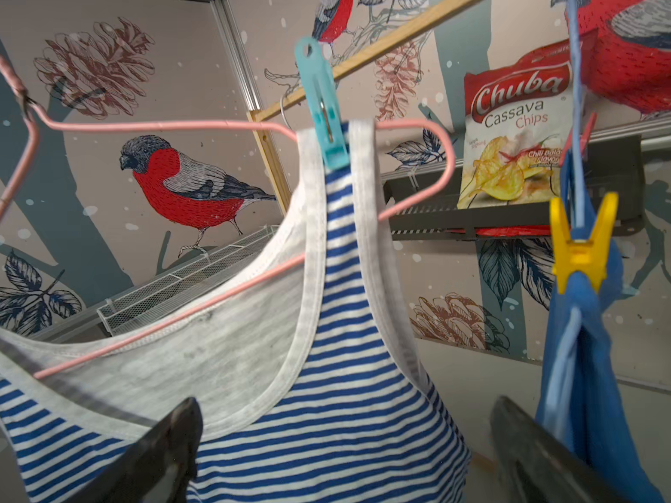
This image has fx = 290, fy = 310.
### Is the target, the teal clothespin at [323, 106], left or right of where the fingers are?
left

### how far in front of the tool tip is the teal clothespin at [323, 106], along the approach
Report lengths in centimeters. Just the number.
10.5

